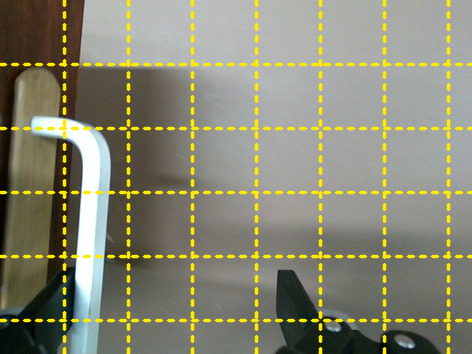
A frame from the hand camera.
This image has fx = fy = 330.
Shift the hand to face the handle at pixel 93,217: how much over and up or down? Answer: The horizontal and vertical correction to target the handle at pixel 93,217 is 0.032 metres left and 0.039 metres up.
